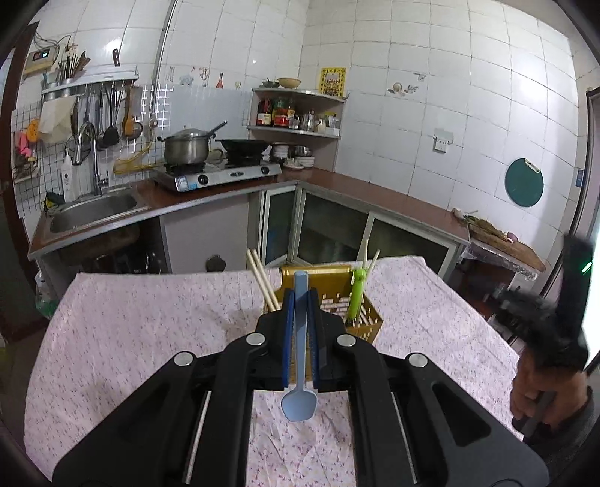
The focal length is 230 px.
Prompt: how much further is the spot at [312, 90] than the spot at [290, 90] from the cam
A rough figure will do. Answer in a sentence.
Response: The spot at [312, 90] is farther by 32 centimetres.

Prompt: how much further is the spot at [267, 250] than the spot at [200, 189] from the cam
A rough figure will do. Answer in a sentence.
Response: The spot at [267, 250] is farther by 53 centimetres.

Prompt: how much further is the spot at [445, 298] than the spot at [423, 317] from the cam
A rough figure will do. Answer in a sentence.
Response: The spot at [445, 298] is farther by 7 centimetres.

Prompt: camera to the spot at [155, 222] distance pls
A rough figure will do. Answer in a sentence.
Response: The depth is 85 centimetres.

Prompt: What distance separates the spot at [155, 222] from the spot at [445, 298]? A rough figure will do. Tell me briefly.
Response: roughly 110 centimetres

